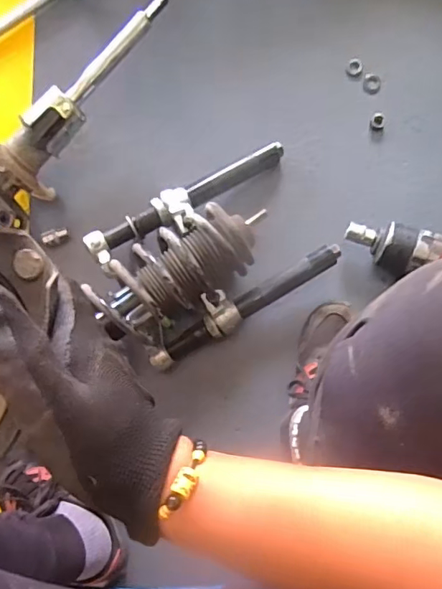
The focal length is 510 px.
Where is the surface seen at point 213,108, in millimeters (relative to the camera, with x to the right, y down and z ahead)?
(-12, -269, 834)

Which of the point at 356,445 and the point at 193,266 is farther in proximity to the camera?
the point at 193,266

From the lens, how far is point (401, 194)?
79.6 cm

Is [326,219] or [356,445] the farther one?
[326,219]

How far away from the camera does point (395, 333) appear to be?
31.2 centimetres

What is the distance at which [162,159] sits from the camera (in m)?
0.823

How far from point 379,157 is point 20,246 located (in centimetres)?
66.3

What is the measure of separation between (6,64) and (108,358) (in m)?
0.765

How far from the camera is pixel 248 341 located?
75.5 cm

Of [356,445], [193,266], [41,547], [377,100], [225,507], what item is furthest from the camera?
[377,100]

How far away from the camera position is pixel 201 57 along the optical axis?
0.854 meters

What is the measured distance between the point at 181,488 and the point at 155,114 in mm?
685

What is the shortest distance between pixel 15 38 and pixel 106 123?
0.209m

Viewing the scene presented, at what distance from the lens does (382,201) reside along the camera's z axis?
0.790 meters

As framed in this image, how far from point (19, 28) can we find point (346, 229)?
22.93 inches

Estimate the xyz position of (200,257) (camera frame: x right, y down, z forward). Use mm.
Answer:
(-28, -44, 714)

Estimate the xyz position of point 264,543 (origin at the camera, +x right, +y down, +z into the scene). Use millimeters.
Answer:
(21, 118, 224)

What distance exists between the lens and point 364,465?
306 millimetres

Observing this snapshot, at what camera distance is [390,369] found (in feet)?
0.998

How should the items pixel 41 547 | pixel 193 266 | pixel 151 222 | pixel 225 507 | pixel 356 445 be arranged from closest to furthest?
1. pixel 225 507
2. pixel 356 445
3. pixel 41 547
4. pixel 193 266
5. pixel 151 222

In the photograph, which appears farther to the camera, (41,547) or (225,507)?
(41,547)

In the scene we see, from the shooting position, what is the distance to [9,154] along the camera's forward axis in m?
0.732

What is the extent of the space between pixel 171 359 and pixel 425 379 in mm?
491
